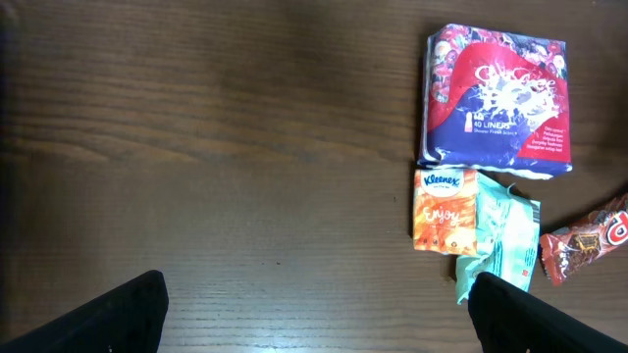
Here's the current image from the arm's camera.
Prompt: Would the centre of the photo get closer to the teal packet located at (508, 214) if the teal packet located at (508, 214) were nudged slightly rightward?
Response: no

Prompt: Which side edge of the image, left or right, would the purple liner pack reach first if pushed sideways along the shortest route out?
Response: right

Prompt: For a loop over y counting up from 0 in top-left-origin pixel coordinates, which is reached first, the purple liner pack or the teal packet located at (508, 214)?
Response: the purple liner pack

